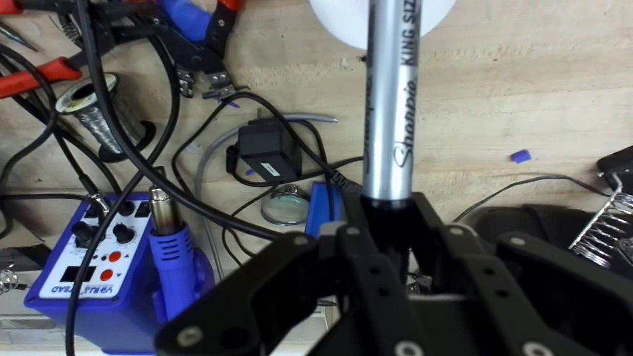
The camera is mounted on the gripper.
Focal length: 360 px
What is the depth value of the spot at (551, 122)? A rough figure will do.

It's roughly 13 inches from the lens.

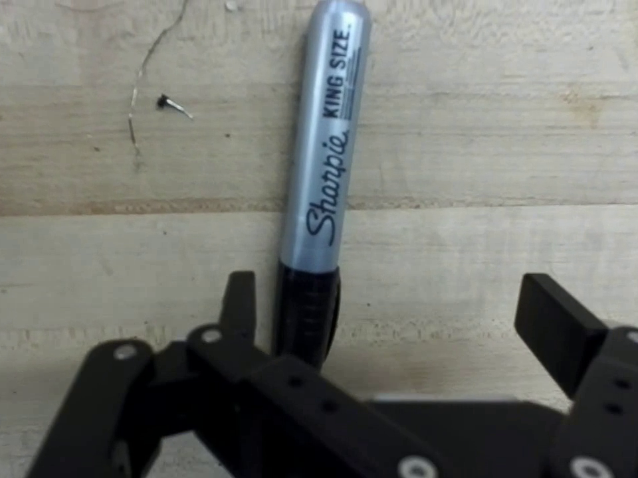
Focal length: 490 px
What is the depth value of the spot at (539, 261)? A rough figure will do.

It's roughly 8 inches from the lens.

